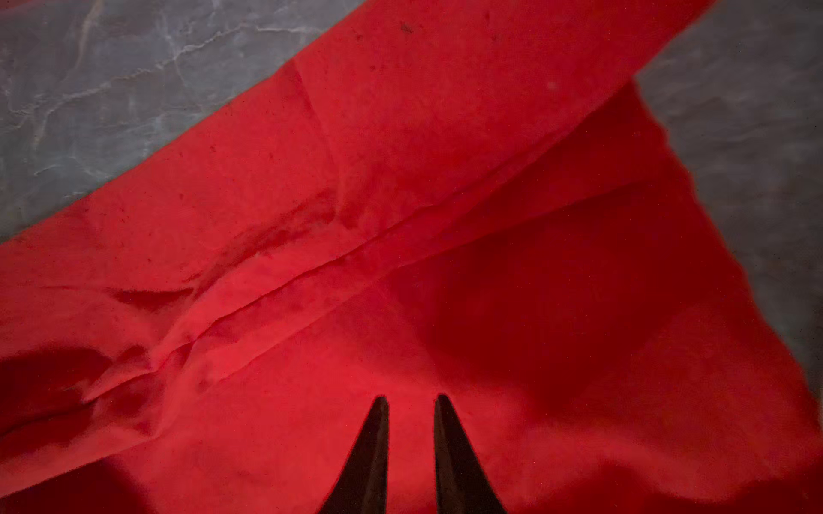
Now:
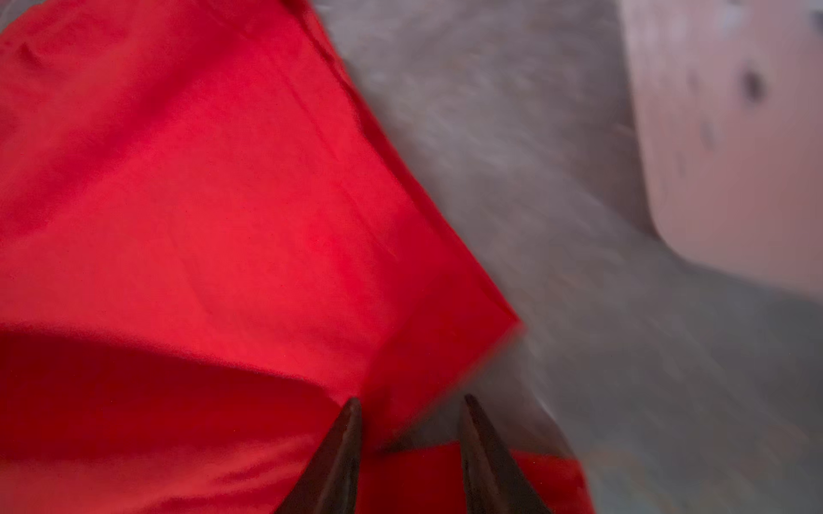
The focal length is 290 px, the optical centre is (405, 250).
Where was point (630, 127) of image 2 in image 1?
out of view
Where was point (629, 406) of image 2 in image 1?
out of view
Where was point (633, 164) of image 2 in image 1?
out of view
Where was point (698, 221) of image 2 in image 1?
out of view
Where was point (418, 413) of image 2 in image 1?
out of view
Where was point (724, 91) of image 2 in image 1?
out of view
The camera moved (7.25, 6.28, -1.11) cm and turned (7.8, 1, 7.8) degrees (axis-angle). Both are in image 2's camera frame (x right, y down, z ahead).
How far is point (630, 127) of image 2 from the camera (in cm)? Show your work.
In image 1: out of view, so can't triangulate
Estimated depth ≈ 9.9 cm
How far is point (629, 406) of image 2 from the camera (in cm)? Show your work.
In image 1: out of view, so can't triangulate
Estimated depth ≈ 8.8 cm
